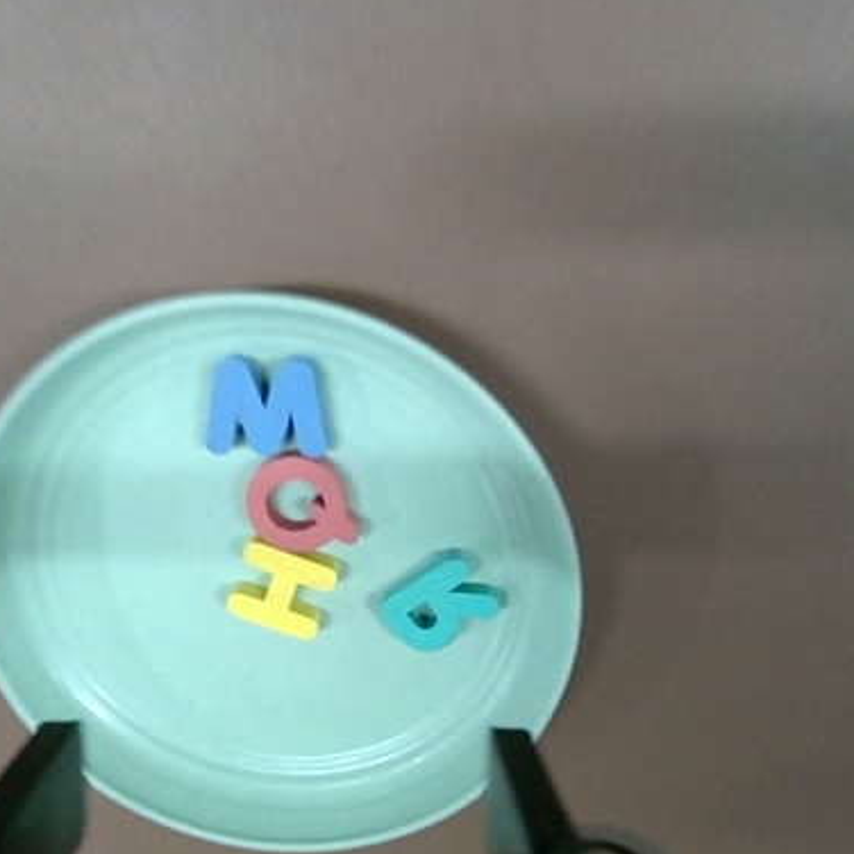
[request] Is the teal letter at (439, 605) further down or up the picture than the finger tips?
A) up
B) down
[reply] A)
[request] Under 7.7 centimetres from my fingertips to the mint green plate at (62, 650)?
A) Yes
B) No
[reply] B)
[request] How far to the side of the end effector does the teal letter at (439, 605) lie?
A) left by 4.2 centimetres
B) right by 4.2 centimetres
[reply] B)
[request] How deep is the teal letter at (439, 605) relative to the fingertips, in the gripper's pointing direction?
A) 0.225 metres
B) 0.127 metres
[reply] B)
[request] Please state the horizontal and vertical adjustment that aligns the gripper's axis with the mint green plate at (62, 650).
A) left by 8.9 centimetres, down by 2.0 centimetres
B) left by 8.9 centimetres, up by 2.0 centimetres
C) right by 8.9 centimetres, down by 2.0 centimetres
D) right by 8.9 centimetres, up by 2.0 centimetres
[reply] A)
